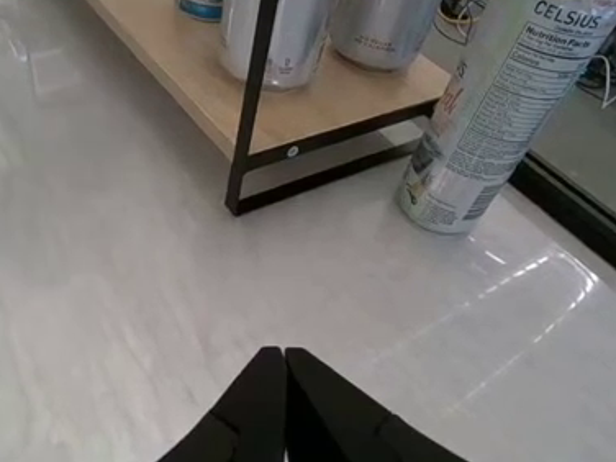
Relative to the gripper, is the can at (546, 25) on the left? No.
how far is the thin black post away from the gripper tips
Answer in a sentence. Measured from the fingertips, the thin black post is 19 cm away.
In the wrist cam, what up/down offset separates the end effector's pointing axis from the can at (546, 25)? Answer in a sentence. Measured in the wrist cam image, the can at (546, 25)'s vertical distance from the end effector's aim line is 8 cm up.
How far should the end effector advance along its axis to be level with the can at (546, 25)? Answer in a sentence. Only counting the approach direction, the can at (546, 25) is forward of the fingertip plane by 17 cm.
